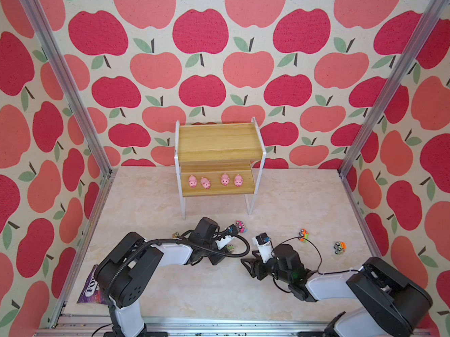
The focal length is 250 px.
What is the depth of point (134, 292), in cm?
48.7
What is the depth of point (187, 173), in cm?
99.7
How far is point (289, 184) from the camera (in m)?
1.175
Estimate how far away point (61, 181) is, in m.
0.907
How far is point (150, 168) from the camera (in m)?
1.246
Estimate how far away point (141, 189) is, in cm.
116.5
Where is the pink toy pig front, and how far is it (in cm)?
(238, 180), 95.0 cm
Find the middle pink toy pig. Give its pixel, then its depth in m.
(205, 183), 0.936 m
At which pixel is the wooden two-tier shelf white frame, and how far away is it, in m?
(212, 159), 0.802 m
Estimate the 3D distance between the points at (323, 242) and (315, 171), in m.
0.405
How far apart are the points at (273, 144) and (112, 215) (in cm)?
80.0
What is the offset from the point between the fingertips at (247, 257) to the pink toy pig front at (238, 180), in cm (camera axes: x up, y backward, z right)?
28.6, -4.3, -2.8
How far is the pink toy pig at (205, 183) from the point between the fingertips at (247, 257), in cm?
31.3
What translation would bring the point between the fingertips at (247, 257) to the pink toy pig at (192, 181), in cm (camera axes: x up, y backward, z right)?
27.9, -3.6, -20.2
